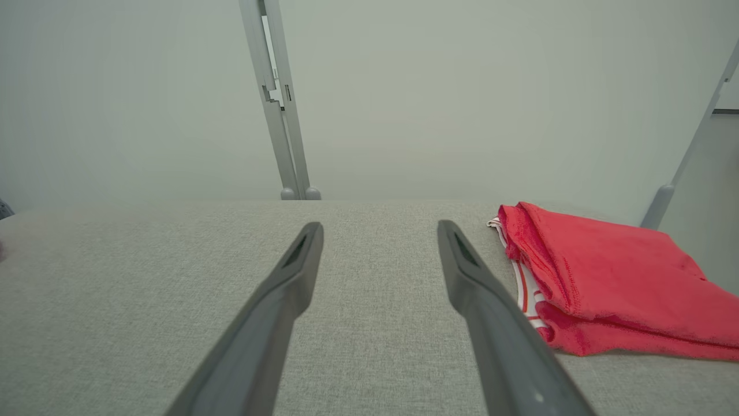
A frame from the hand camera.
If I'm looking through this camera, how far away is the slanted post at column 687, row 156?
1: 25.9 inches 2: 17.4 inches 3: 7.8 inches 4: 11.7 inches
1
Please report the distance between the lens and the surface at column 612, row 133.
1: 25.5 inches 2: 17.6 inches 3: 37.1 inches
1
Tell me how much more distant the surface at column 181, row 138 is than the surface at column 252, row 59.
1: 2.4 inches 2: 4.1 inches 3: 7.0 inches 4: 1.4 inches
2
Which sits in front relative to the camera, the surface at column 372, row 85 or the surface at column 669, row 311?
1: the surface at column 372, row 85 2: the surface at column 669, row 311
2
Looking at this photo, what's the depth of the surface at column 63, row 116?
1: 57.1 inches 2: 80.9 inches 3: 40.3 inches 4: 28.4 inches
4
Estimate the camera's range to the surface at column 426, row 117.
1: 26.1 inches 2: 13.6 inches
1
